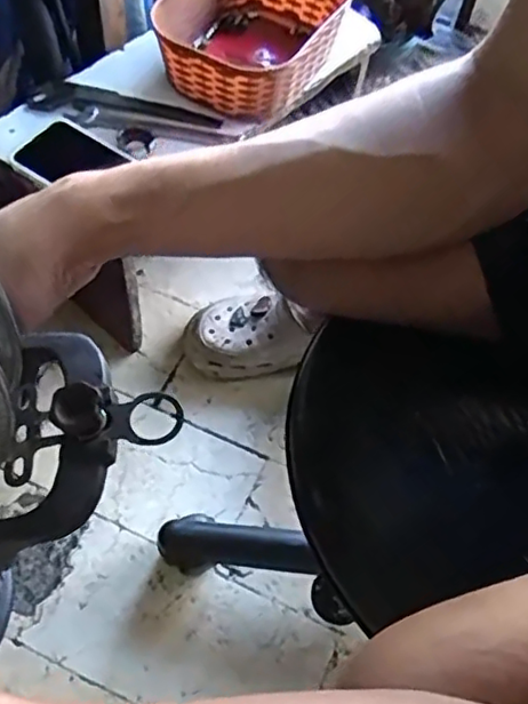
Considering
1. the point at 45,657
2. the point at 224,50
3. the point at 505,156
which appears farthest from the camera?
the point at 224,50

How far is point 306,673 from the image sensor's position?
67.2 centimetres

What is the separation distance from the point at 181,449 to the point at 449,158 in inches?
20.94

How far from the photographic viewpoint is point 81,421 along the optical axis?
353 mm

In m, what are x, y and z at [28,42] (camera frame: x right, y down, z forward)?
(-0.256, -0.333, 0.755)

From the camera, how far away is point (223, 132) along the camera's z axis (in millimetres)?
726

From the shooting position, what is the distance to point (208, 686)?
0.655 meters

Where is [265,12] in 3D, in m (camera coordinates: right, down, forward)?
(0.001, -0.389, 0.819)

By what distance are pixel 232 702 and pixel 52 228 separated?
0.733ft

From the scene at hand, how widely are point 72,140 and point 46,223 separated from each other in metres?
0.419

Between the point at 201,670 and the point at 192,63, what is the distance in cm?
60.5

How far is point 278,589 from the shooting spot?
714 mm

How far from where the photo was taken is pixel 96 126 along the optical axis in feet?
2.315

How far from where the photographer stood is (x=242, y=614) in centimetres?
69.9

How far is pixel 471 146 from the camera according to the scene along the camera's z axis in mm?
336

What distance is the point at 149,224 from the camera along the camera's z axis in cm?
34.2

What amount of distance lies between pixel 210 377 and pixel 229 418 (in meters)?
0.057

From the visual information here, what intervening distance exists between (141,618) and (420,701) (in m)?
0.504

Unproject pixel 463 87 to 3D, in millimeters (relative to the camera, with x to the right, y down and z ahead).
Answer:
(93, -124, 337)

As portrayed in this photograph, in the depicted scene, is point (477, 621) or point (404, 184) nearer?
point (477, 621)

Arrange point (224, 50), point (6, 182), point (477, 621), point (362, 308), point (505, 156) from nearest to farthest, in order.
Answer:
point (477, 621), point (505, 156), point (362, 308), point (224, 50), point (6, 182)

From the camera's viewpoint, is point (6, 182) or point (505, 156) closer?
point (505, 156)

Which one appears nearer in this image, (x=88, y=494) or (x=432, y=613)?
(x=432, y=613)
